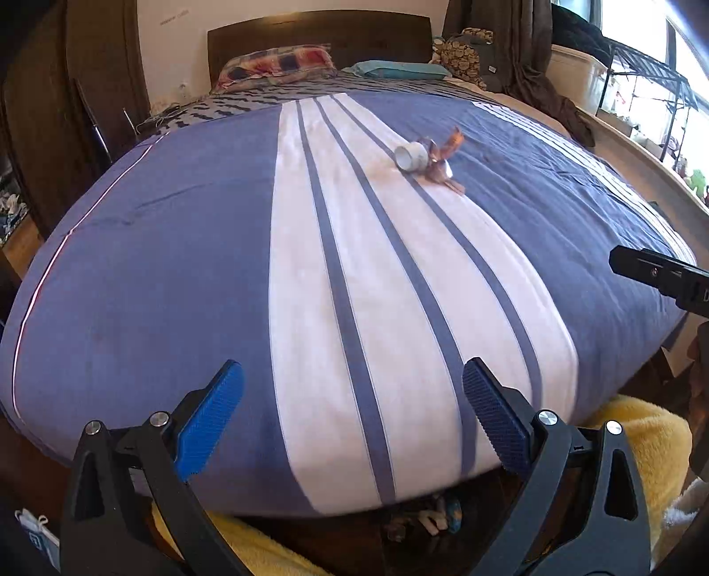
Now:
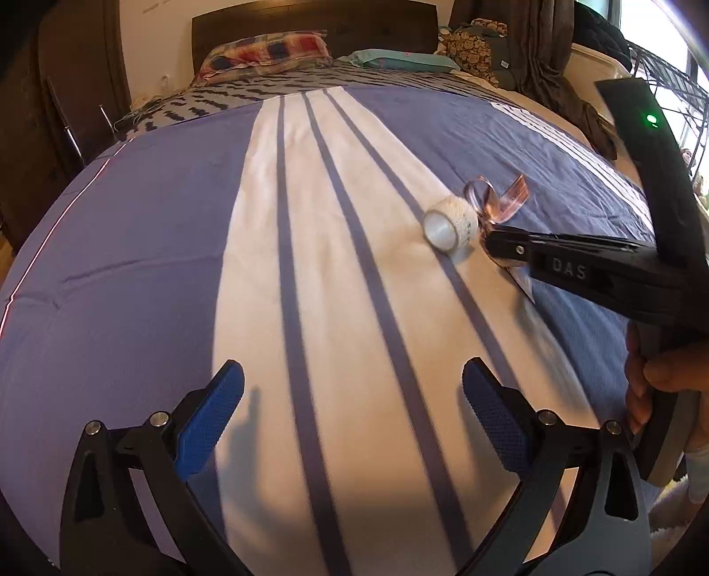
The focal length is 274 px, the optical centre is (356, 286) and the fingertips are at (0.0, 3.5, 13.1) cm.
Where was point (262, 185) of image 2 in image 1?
[293, 150]
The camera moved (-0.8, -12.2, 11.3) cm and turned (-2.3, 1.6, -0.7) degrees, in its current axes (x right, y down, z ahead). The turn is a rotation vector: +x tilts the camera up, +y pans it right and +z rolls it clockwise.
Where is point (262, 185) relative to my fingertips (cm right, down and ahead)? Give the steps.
Match in image 1: (293, 150)
Lens distortion: too large to triangulate
Depth by eye ≈ 24.9 cm
Right of the camera ≈ -9.3 cm
Down from the camera ≈ -10.0 cm
Offset = (right, down, depth) - fingertips = (-9.3, -10.0, 24.9) - (0.0, 3.5, 13.1) = (-9.3, -13.5, 11.8) cm
Between the fingers? no
